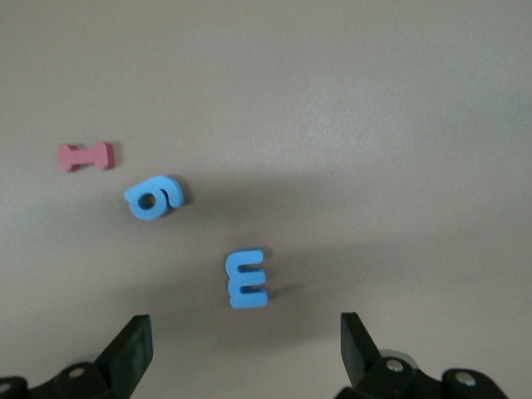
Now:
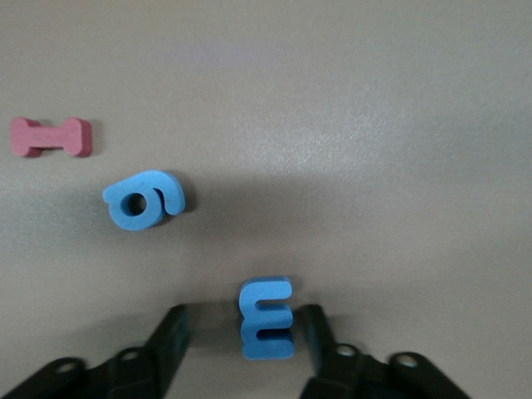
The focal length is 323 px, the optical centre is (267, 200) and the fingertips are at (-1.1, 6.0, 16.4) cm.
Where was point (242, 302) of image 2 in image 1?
[227, 268]
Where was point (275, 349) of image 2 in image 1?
[254, 300]
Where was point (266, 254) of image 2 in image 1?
[244, 232]
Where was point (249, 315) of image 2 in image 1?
[233, 276]
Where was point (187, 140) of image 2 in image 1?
[182, 153]
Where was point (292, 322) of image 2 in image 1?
[264, 280]
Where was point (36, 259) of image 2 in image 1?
[79, 244]
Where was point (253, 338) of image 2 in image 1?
[237, 293]
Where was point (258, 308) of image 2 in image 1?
[240, 271]
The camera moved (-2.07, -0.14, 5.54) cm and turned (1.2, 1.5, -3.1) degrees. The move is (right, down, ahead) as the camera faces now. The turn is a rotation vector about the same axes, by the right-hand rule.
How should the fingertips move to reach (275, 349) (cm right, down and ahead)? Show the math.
In image 1: (254, 300)
Lens distortion: small
Corrected for the turn = (254, 300) rotated by (-1.2, -1.5, 3.1) degrees = (240, 307)
Disparity in y = 307 - 349 = -42 px
Pixels from centre = 307 - 200 = 107 px
Depth = (focal length * move down - pixels from centre * move ahead) / disparity = (323 * (-0.14) - 107 * 5.54) / (-42) = (-45.22 - 592.78) / (-42) = -638 / (-42) = 15.2 cm
Right of the camera = (x - centre x) * depth / focal length = (275 - 267) * 15.2 / 323 = 0.4 cm
Down from the camera = (y - centre y) * depth / focal length = (349 - 200) * 15.2 / 323 = 7.0 cm
Offset = (right, down, depth) - fingertips = (0.4, 7.0, 15.2) - (-1.1, 6.0, 16.4) = (1.5, 1.0, -1.2) cm
If I closed now, would that point be between the fingertips? yes
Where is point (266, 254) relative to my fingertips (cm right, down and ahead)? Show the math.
In image 1: (244, 232)
Lens distortion: small
Corrected for the turn = (244, 232) rotated by (-1.2, -1.5, 3.1) degrees = (234, 237)
Disparity in x = 234 - 266 = -32 px
Pixels from centre = 234 - 267 = -33 px
Depth = (focal length * move right - pixels from centre * move ahead) / disparity = (323 * (-2.07) - (-33) * 5.54) / (-32) = (-668.61 - (-182.82)) / (-32) = -485.79 / (-32) = 15.2 cm
Right of the camera = (x - centre x) * depth / focal length = (266 - 267) * 15.2 / 323 = 0.0 cm
Down from the camera = (y - centre y) * depth / focal length = (254 - 200) * 15.2 / 323 = 2.5 cm
Offset = (right, down, depth) - fingertips = (0.0, 2.5, 15.2) - (-1.1, 6.0, 16.4) = (1.1, -3.5, -1.2) cm
If I closed now, would that point be between the fingertips? no
